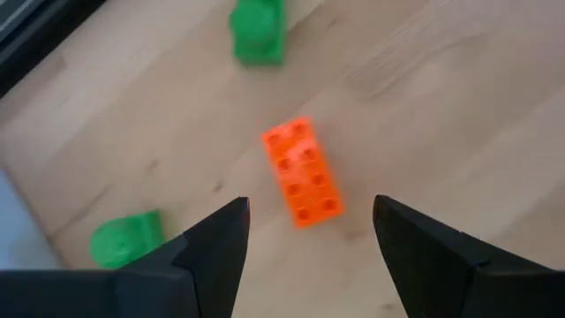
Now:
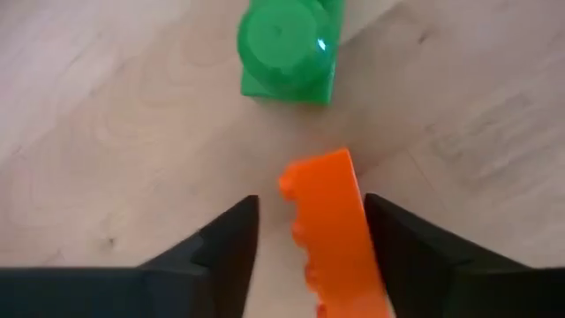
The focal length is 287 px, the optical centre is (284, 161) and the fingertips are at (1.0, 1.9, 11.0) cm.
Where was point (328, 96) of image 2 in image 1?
[280, 55]
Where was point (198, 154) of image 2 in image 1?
[209, 100]
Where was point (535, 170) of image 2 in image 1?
[403, 88]
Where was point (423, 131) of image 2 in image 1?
[338, 73]
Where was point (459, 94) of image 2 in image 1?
[355, 51]
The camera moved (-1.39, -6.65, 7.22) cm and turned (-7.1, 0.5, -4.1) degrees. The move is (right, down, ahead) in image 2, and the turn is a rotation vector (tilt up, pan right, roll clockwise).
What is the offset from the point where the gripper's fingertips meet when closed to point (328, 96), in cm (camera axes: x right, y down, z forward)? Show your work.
Match in image 1: (280, 55)
Lens distortion: small
Without the rotation = (280, 55) rotated by (7.1, -0.5, 4.1) degrees = (287, 12)
Parallax in y = 12 - 96 = -84 px
Pixels from centre = 12 - 161 = -149 px
Depth = (focal length * move down - pixels from centre * move ahead) / parallax = (287 * (-6.65) - (-149) * 7.22) / (-84) = (-1908.55 - (-1075.78)) / (-84) = -832.77 / (-84) = 9.9 cm
Right of the camera = (x - centre x) * depth / focal length = (328 - 284) * 9.9 / 287 = 1.5 cm
Down from the camera = (y - centre y) * depth / focal length = (96 - 161) * 9.9 / 287 = -2.2 cm
From the fingertips = (right, down, depth) - fingertips = (1.5, -2.2, 9.9) - (1.0, 1.9, 11.0) = (0.5, -4.1, -1.1) cm
Would the fingertips close on that exact spot? no
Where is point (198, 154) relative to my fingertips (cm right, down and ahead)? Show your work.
Match in image 1: (209, 100)
Lens distortion: small
Without the rotation = (209, 100) rotated by (7.1, -0.5, 4.1) degrees = (210, 56)
Parallax in y = 56 - 154 = -98 px
Pixels from centre = 56 - 161 = -105 px
Depth = (focal length * move down - pixels from centre * move ahead) / parallax = (287 * (-6.65) - (-105) * 7.22) / (-98) = (-1908.55 - (-758.1)) / (-98) = -1150.45 / (-98) = 11.7 cm
Right of the camera = (x - centre x) * depth / focal length = (198 - 284) * 11.7 / 287 = -3.5 cm
Down from the camera = (y - centre y) * depth / focal length = (154 - 161) * 11.7 / 287 = -0.3 cm
From the fingertips = (right, down, depth) - fingertips = (-3.5, -0.3, 11.7) - (1.0, 1.9, 11.0) = (-4.5, -2.2, 0.7) cm
Would the fingertips close on that exact spot? no
